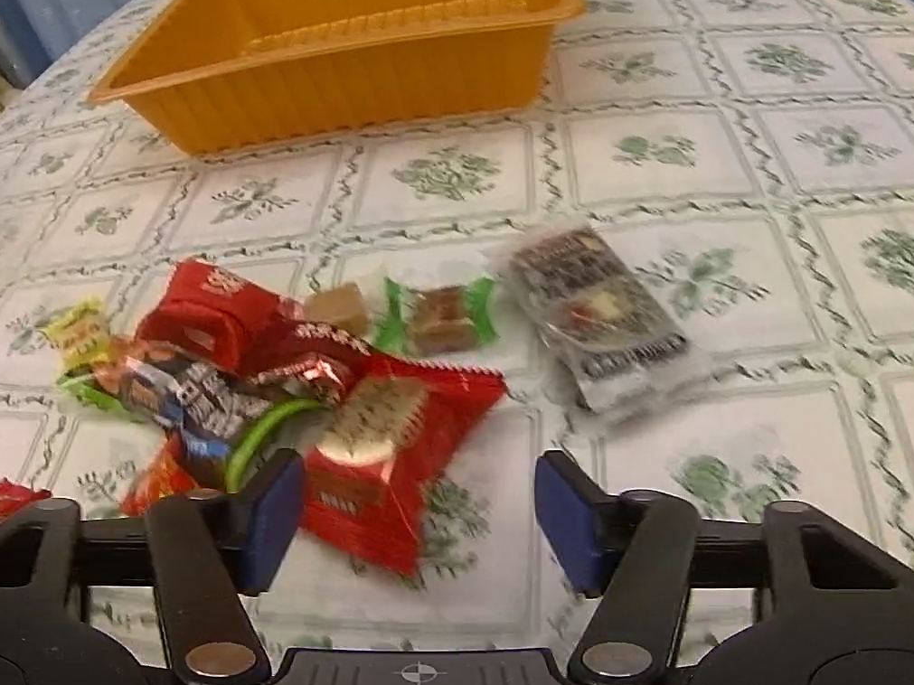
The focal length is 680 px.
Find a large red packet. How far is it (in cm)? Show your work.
Location: (391, 437)
Edge pixels: (334, 418), (441, 472)
Apparent size = √((441 - 334)² + (472 - 418)²) = 120 px
Real size ≈ 3.4 cm
Distance = focal length · real size / apparent size = 680 · 3.4 / 120 = 19.3 cm
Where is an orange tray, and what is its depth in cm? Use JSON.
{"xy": [417, 30], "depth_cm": 29.9}
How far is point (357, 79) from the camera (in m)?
0.331
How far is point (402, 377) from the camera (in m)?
0.208
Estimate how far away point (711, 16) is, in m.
0.388
